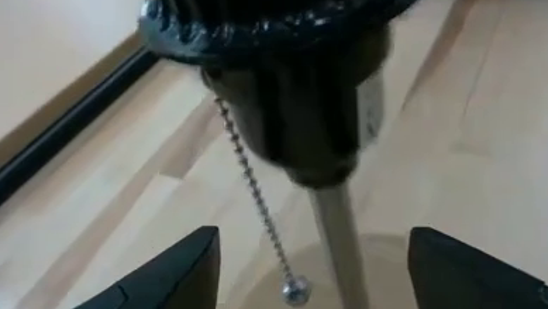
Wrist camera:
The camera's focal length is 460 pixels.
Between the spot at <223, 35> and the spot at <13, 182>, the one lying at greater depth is the spot at <13, 182>.
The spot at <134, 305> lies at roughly 6.5 cm from the camera.
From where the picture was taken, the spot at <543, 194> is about 27.9 cm away.
